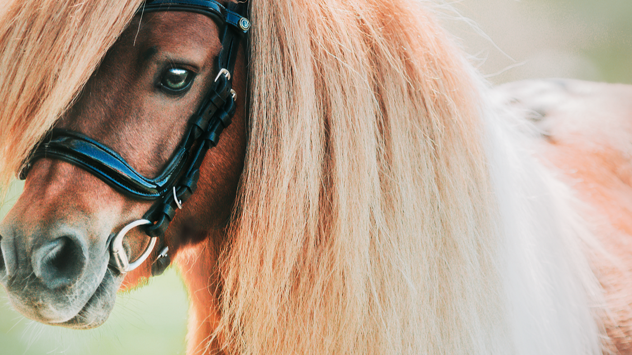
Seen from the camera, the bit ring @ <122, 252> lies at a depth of 63.3 centimeters.
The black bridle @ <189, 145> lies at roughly 65.1 centimeters from the camera.
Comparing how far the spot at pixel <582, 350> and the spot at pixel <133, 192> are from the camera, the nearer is the spot at pixel <133, 192>.
